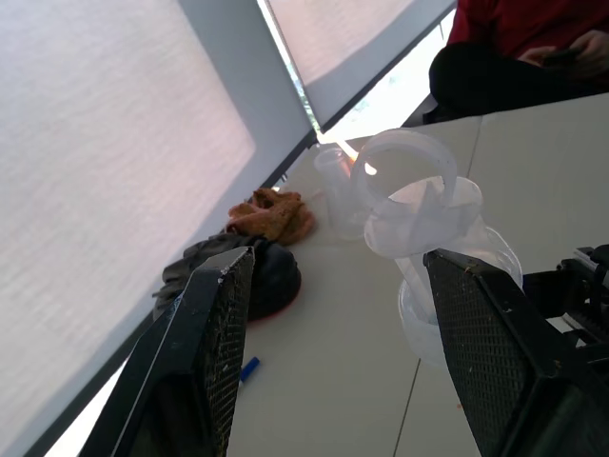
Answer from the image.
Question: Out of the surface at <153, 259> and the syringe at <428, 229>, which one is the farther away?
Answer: the surface at <153, 259>

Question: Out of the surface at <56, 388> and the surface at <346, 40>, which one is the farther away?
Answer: the surface at <346, 40>

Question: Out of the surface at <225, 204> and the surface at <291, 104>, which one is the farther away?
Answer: the surface at <291, 104>

